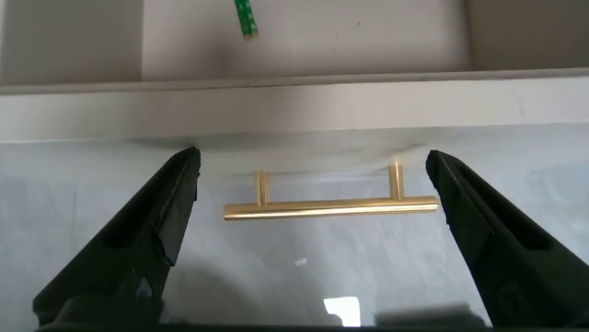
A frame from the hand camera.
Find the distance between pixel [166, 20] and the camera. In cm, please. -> 27.5 cm
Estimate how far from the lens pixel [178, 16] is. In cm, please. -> 27.1 cm
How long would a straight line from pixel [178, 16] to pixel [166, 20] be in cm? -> 1.4 cm
